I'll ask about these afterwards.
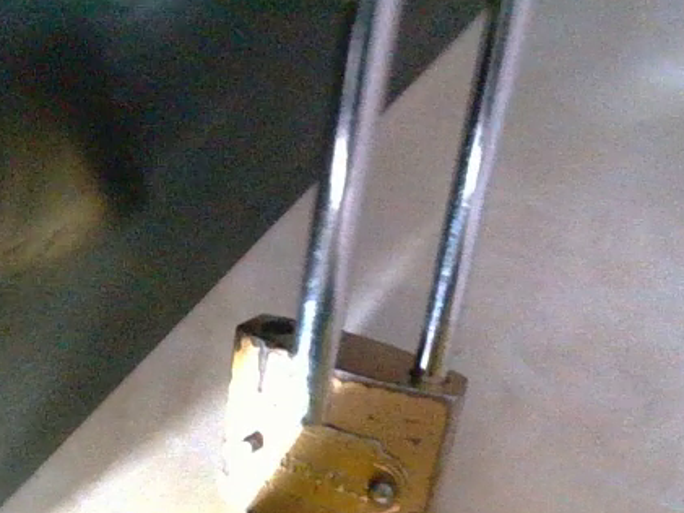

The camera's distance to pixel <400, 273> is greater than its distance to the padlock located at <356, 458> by 26 millimetres.
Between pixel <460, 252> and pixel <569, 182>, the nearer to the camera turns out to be pixel <460, 252>.
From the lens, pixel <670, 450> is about 92 millimetres away.
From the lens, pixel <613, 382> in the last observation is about 94 millimetres away.
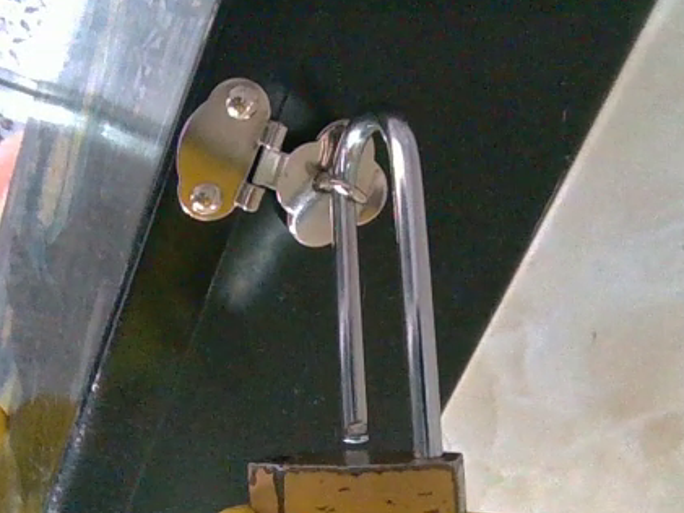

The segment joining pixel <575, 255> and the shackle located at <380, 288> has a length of 47 millimetres.
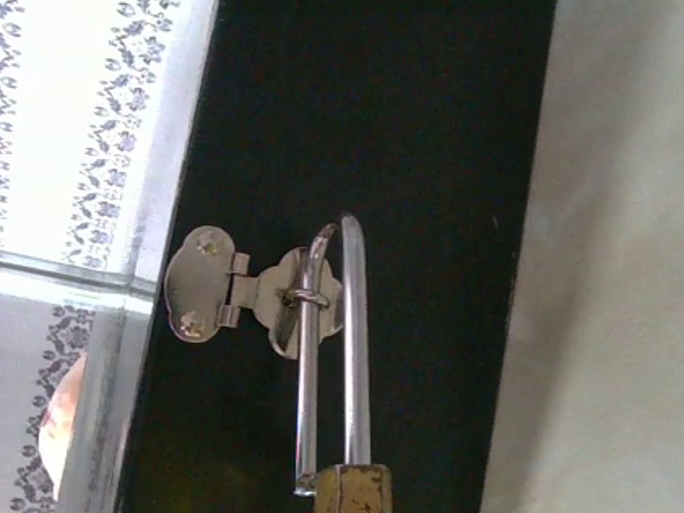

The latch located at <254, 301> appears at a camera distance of 130 millimetres.
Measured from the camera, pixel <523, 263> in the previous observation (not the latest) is 147 millimetres away.
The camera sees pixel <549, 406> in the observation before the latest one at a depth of 133 millimetres.
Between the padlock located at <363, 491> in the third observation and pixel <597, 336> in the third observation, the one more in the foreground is the padlock located at <363, 491> in the third observation.
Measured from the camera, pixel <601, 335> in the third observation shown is 132 millimetres away.
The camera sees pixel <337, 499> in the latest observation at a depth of 90 millimetres.
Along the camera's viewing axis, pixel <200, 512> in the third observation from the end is 94 millimetres out.
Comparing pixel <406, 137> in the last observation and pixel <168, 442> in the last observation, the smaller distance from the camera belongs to pixel <168, 442> in the last observation.
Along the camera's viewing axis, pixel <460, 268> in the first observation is 75 millimetres out.
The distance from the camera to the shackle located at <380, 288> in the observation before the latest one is 120 millimetres.
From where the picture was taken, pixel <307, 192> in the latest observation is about 143 millimetres away.
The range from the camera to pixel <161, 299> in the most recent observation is 126 millimetres.
